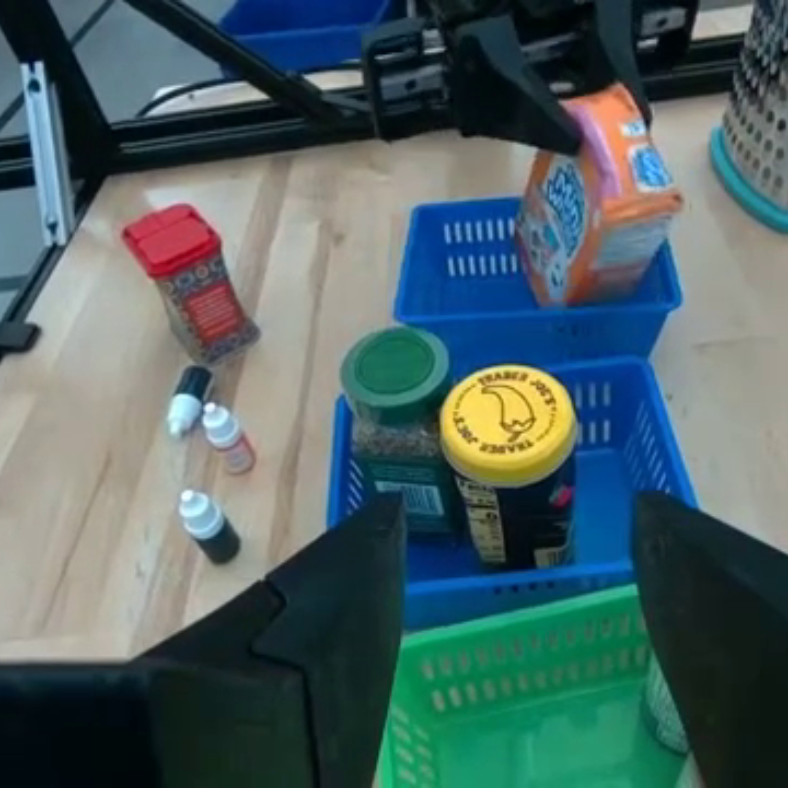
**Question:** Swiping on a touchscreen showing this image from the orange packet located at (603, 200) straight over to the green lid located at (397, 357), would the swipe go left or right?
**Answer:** left

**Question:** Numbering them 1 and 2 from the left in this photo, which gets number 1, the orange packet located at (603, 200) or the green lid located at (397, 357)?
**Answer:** the green lid

